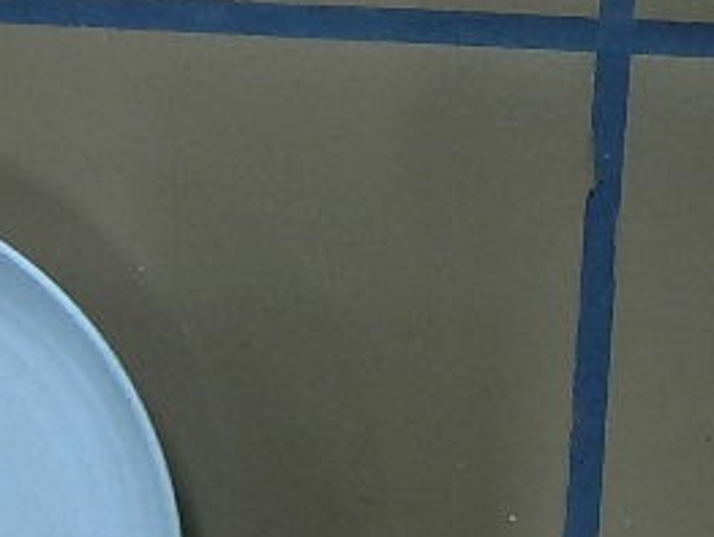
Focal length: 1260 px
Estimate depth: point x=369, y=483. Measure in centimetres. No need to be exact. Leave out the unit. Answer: 38
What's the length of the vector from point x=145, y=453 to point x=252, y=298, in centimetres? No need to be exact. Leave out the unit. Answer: 5
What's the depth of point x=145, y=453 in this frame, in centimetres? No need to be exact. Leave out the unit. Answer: 37
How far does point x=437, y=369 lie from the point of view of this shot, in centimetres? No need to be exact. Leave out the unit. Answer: 37
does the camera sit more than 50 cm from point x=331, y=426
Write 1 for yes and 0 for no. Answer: 0
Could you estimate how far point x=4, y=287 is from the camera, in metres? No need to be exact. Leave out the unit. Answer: 0.38
